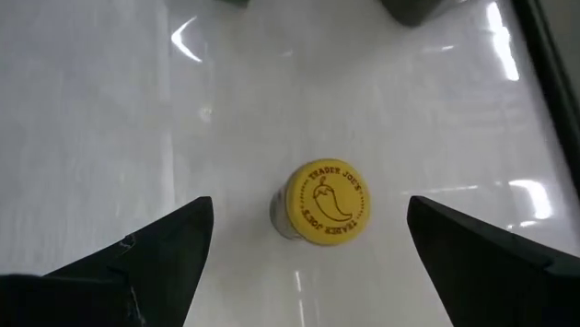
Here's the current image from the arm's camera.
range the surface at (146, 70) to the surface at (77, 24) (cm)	7.8
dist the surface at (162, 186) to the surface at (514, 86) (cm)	38.4
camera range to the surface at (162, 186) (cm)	25.6
